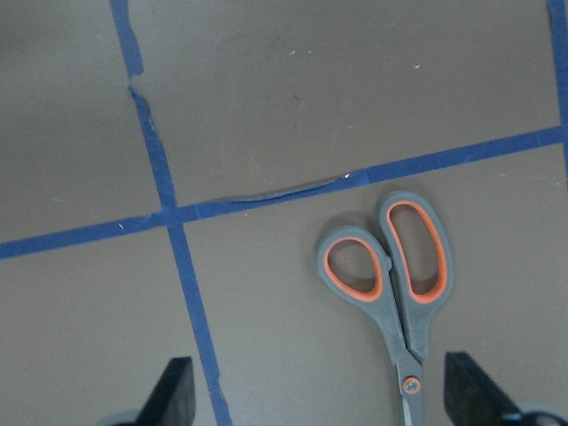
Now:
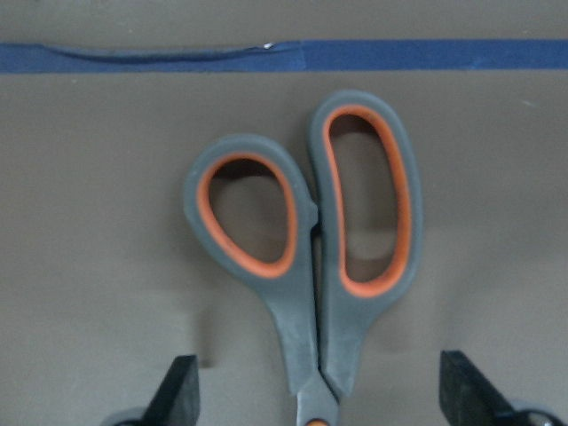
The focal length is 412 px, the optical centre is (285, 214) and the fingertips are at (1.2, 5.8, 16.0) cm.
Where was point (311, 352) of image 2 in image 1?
[400, 338]
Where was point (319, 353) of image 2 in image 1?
[405, 338]
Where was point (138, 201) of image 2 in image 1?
[289, 272]
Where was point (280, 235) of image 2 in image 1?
[370, 276]
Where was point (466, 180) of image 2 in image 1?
[473, 226]
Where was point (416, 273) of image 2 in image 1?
[453, 284]
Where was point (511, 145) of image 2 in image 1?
[497, 200]
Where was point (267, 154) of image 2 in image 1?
[357, 235]
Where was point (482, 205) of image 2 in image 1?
[486, 238]
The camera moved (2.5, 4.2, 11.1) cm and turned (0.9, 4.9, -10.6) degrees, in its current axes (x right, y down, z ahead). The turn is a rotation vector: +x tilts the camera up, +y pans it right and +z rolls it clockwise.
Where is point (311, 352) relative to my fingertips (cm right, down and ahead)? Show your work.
In image 1: (400, 338)
Lens distortion: small
Without the rotation = (400, 338) rotated by (-0.9, -4.9, 10.6) degrees = (339, 358)
Shift in x = 339 - 311 = 28 px
Pixels from centre = 339 - 285 = 54 px
Depth = (focal length * move right - pixels from centre * move ahead) / shift = (412 * 2.5 - 54 * 11.1) / 28 = (1030 - 599.4) / 28 = 430.6 / 28 = 15.4 cm
Right of the camera = (x - centre x) * depth / focal length = (311 - 285) * 15.4 / 412 = 1.0 cm
Down from the camera = (y - centre y) * depth / focal length = (352 - 214) * 15.4 / 412 = 5.2 cm
Offset = (right, down, depth) - fingertips = (1.0, 5.2, 15.4) - (1.2, 5.8, 16.0) = (-0.2, -0.6, -0.6) cm
If I closed now, would that point be between the fingertips? yes
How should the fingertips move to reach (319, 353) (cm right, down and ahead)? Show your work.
In image 1: (405, 338)
Lens distortion: small, but the shift is too small to rely on once the turn is undone
Depth ~ 15.4 cm
Right of the camera = (x - centre x) * depth / focal length = (319 - 285) * 15.4 / 412 = 1.3 cm
Down from the camera = (y - centre y) * depth / focal length = (353 - 214) * 15.4 / 412 = 5.2 cm
Offset = (right, down, depth) - fingertips = (1.3, 5.2, 15.4) - (1.2, 5.8, 16.0) = (0.1, -0.6, -0.6) cm
If I closed now, would that point be between the fingertips? yes
